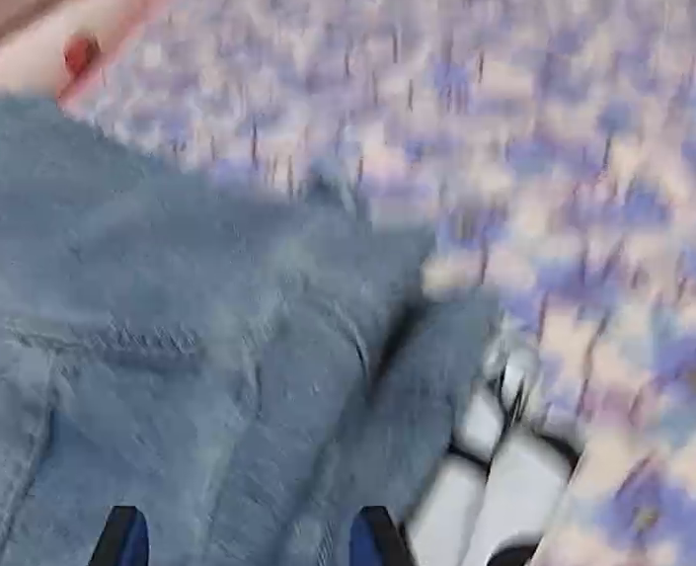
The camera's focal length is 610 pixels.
Q: From where the camera is, is the surface at (660, 522) the more distant one compared to the black-and-white garment located at (502, 485)? Reply YES or NO.
A: YES
Q: From where the camera is, is the surface at (368, 109) the more distant one compared to the surface at (57, 142)? Reply YES or NO.
A: YES
Q: From where the camera is, is the surface at (208, 47) the more distant one compared to the surface at (300, 252)? Reply YES or NO.
A: YES
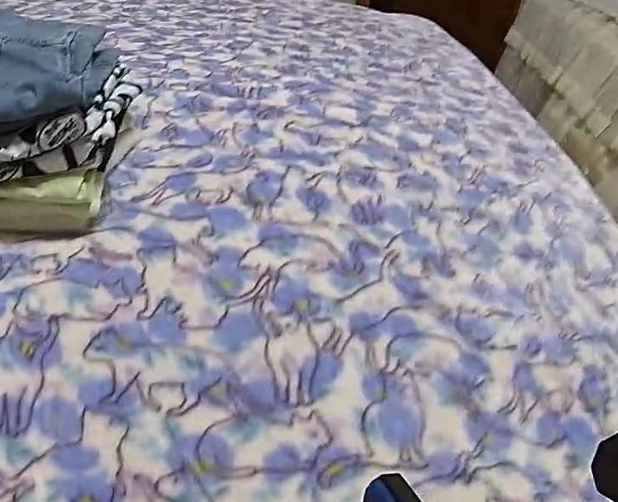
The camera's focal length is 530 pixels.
Q: From where the camera is, is the blue flowered blanket located at (204, 356) the more distant one compared to the surface at (125, 252)? Reply YES or NO.
A: NO
Q: From where the camera is, is the surface at (555, 487) the more distant one compared to the surface at (482, 88)? Reply YES or NO.
A: NO
Q: From where the camera is, is the surface at (588, 123) the more distant one compared to the surface at (98, 93)? Reply YES or NO.
A: YES
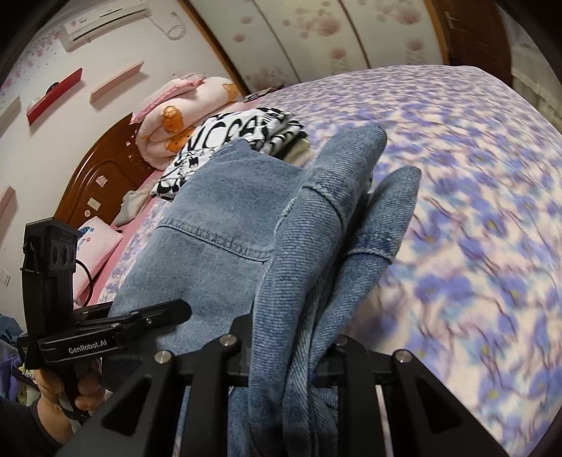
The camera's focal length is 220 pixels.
Q: From where the camera is, is the surface at (128, 140) the more distant one compared to the surface at (433, 162)? Reply YES or NO.
A: YES
Q: From where the camera is, is the surface at (143, 297) the more distant one compared to the surface at (250, 369)? Reply YES or NO.
A: YES
Q: From where the camera is, is the surface at (358, 256) the more distant one compared to the surface at (290, 100)? Reply YES or NO.
A: NO
